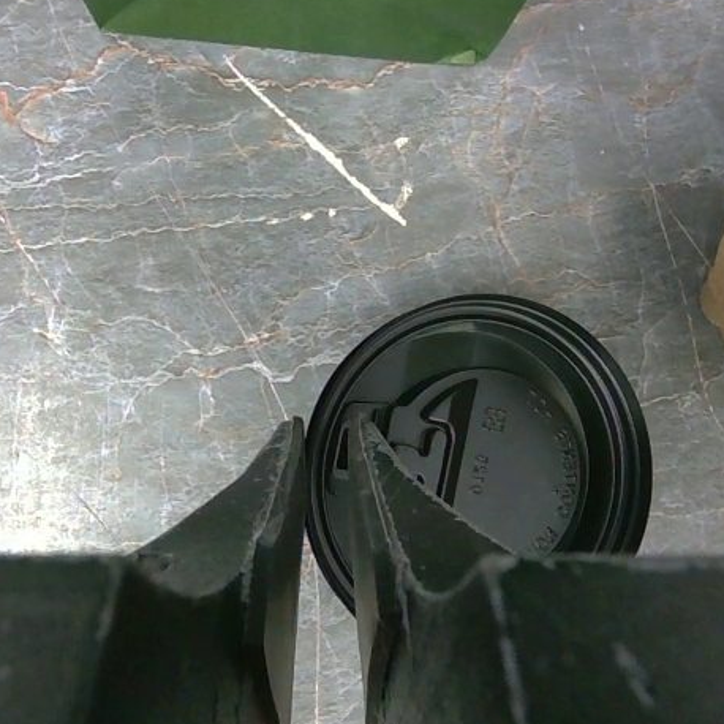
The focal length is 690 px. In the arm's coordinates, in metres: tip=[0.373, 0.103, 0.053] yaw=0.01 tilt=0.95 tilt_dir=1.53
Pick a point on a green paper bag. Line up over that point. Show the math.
Green paper bag: at (432, 19)
Where the gripper would land: (322, 431)
Offset right in the image ~ 0.028 m
Offset up in the image ~ 0.104 m
Image right, in the arm's axes = (cos(yaw), sin(yaw)) = (cos(0.01), sin(0.01)) = (1.000, 0.010)
Image up, in the arm's axes = (-sin(yaw), cos(yaw)) = (-0.010, 1.000)
Move = offset right * image right + offset up * image up = 0.028 * (1.000, 0.010) + 0.104 * (-0.010, 1.000) = (0.027, 0.104) m
Target = tip + move = (0.373, 0.103) + (0.027, 0.104) = (0.400, 0.207) m
Distance to move = sqrt(0.027**2 + 0.104**2) = 0.107 m
Lined up before the move (within 0.02 m)? 0.107 >= 0.02, so no
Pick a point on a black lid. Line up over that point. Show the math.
Black lid: at (492, 391)
Where the gripper would land: (322, 431)
Offset right in the image ~ 0.044 m
Offset up in the image ~ 0.010 m
Image right, in the arm's axes = (cos(yaw), sin(yaw)) = (cos(0.01), sin(0.01)) = (1.000, 0.010)
Image up, in the arm's axes = (-sin(yaw), cos(yaw)) = (-0.010, 1.000)
Move = offset right * image right + offset up * image up = 0.044 * (1.000, 0.010) + 0.010 * (-0.010, 1.000) = (0.044, 0.010) m
Target = tip + move = (0.373, 0.103) + (0.044, 0.010) = (0.417, 0.113) m
Distance to move = sqrt(0.044**2 + 0.010**2) = 0.045 m
Lined up before the move (within 0.02 m)? 0.045 >= 0.02, so no
